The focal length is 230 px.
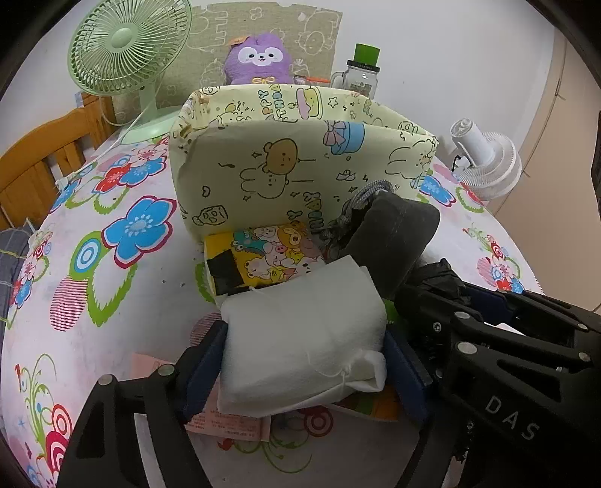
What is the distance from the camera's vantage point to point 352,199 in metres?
0.169

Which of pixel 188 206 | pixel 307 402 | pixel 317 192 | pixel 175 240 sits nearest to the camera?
pixel 307 402

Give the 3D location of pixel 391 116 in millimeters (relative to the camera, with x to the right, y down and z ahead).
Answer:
(88, -146, 185)

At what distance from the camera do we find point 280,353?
0.295 feet

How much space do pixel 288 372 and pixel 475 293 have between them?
4.42 inches

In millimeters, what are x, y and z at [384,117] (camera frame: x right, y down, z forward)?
(84, -149, 192)

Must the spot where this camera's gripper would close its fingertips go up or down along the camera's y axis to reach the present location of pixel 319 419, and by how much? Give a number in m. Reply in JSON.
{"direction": "down", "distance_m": 0.056}

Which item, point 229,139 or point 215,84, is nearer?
point 229,139

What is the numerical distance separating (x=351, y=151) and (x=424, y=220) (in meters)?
0.069

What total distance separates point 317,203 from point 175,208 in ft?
0.469

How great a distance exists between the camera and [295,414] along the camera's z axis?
0.367 feet

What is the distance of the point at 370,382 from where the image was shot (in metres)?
0.088

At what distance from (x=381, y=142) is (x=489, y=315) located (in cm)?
12.8

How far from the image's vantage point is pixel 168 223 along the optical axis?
0.187 metres

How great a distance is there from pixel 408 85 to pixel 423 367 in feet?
2.475

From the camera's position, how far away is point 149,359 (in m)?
0.108

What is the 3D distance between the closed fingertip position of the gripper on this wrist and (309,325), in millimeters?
32

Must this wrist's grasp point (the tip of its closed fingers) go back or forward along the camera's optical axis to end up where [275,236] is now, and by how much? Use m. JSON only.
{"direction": "forward", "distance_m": 0.026}

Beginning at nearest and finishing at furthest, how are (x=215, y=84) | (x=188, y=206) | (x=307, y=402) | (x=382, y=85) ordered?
(x=307, y=402)
(x=188, y=206)
(x=215, y=84)
(x=382, y=85)

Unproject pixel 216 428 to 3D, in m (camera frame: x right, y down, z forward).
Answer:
(-0.046, 0.088, 0.093)

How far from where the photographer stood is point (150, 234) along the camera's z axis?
0.176 meters

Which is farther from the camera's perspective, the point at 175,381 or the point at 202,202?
the point at 202,202

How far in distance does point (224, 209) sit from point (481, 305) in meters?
0.170

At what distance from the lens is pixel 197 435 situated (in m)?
0.094

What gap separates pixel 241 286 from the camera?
13.0 centimetres

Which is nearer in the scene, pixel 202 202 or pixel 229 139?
pixel 229 139

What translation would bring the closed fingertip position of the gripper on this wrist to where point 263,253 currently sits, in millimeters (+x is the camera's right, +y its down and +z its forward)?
(-25, -41, 17)
